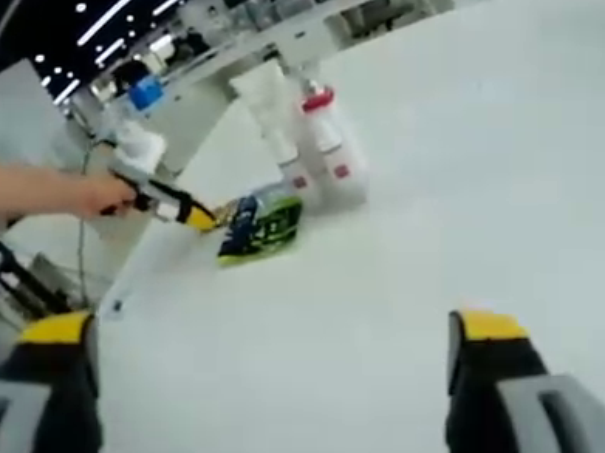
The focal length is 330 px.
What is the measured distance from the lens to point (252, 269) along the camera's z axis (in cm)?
37.8

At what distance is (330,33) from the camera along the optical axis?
195.1 cm

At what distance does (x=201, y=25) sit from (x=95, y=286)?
483.9 centimetres

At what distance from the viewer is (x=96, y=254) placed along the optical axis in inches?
69.73

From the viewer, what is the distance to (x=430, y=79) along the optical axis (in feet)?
1.67

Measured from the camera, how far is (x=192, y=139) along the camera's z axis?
271.2cm

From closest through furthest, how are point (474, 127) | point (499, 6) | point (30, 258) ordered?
point (474, 127) → point (499, 6) → point (30, 258)

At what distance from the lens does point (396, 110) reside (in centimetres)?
48.9

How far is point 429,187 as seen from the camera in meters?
0.34

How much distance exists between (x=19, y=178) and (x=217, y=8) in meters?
5.66

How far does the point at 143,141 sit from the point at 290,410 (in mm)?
354

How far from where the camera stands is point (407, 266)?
28.2 centimetres

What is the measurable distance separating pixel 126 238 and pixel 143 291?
2.37m

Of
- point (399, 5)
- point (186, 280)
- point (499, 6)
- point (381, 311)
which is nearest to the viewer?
point (381, 311)

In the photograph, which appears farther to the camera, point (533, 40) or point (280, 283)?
point (533, 40)

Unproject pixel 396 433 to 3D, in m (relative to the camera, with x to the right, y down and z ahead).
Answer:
(0.066, 0.144, 0.182)

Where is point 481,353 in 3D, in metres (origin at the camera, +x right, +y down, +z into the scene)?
(0.053, 0.039, 0.080)

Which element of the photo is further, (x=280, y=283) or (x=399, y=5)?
(x=399, y=5)

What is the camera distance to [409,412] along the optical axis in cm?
19.0

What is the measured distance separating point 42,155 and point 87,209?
426.3 centimetres

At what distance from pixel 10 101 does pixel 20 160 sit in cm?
85.7

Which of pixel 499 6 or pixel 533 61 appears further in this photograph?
pixel 499 6

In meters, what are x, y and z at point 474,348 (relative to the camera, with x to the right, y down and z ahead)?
(0.052, 0.039, 0.084)
